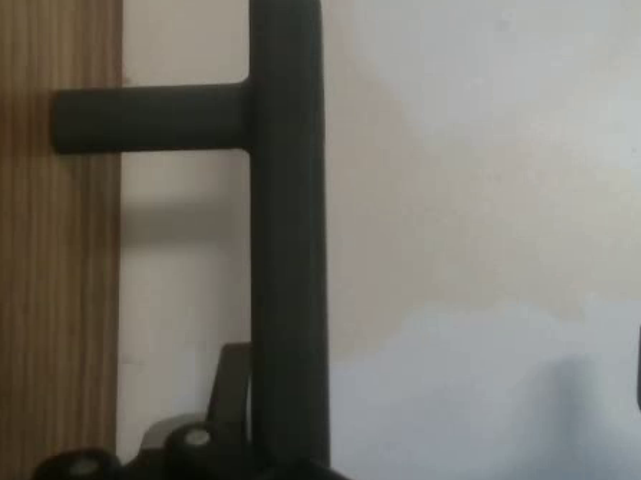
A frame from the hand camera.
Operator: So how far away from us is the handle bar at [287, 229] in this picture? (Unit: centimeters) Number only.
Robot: 15.3
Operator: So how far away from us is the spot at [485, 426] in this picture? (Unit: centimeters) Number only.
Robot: 22.8
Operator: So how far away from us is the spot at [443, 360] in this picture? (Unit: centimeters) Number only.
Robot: 23.1
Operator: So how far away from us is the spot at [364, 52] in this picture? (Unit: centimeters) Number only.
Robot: 24.1
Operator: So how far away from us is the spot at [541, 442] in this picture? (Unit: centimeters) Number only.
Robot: 22.7
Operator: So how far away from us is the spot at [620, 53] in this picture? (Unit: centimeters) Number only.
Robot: 23.7
